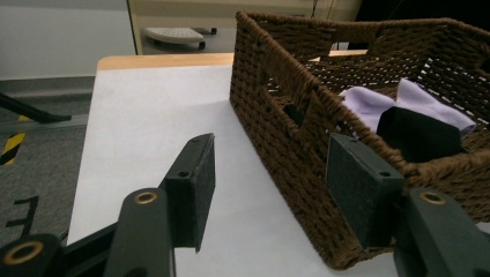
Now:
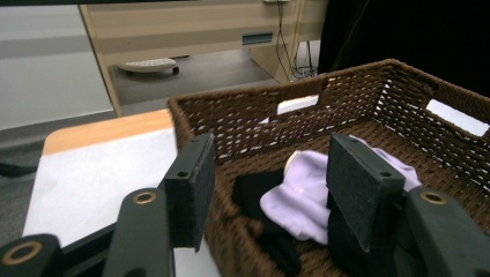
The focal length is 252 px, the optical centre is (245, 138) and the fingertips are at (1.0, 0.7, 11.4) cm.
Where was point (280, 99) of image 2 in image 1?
[335, 39]
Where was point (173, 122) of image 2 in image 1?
[241, 33]
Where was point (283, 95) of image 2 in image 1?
[339, 34]
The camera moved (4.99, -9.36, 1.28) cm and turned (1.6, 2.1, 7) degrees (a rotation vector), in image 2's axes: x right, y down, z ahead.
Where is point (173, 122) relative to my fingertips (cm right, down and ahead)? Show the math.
Match in image 1: (241, 33)
Lens distortion: small
Without the rotation = (241, 33) rotated by (-1.6, -2.1, -7) degrees = (220, 43)
Parallax in y = 43 - 122 = -79 px
Pixels from centre = 43 - 138 = -95 px
Depth = (focal length × move down - pixels from centre × move ahead) / parallax = (252 × (-9.36) - (-95) × 1.28) / (-79) = (-2358.72 - (-121.6)) / (-79) = -2237.12 / (-79) = 28.3 cm
Right of the camera = (x - centre x) × depth / focal length = (173 - 245) × 28.3 / 252 = -8.1 cm
Down from the camera = (y - centre y) × depth / focal length = (122 - 138) × 28.3 / 252 = -1.8 cm
Offset = (right, down, depth) - fingertips = (-8.1, -1.8, 28.3) - (1.0, 0.7, 11.4) = (-9.1, -2.5, 16.9) cm
Between the fingers? no
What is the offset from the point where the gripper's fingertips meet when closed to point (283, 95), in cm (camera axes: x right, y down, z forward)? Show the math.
Match in image 1: (339, 34)
Lens distortion: small
Without the rotation = (339, 34) rotated by (-1.6, -2.1, -7) degrees = (315, 33)
Parallax in y = 33 - 95 = -62 px
Pixels from centre = 33 - 138 = -105 px
Depth = (focal length × move down - pixels from centre × move ahead) / parallax = (252 × (-9.36) - (-105) × 1.28) / (-62) = (-2358.72 - (-134.4)) / (-62) = -2224.32 / (-62) = 35.9 cm
Right of the camera = (x - centre x) × depth / focal length = (283 - 245) × 35.9 / 252 = 5.4 cm
Down from the camera = (y - centre y) × depth / focal length = (95 - 138) × 35.9 / 252 = -6.1 cm
Offset = (right, down, depth) - fingertips = (5.4, -6.1, 35.9) - (1.0, 0.7, 11.4) = (4.4, -6.8, 24.5) cm
Between the fingers? no
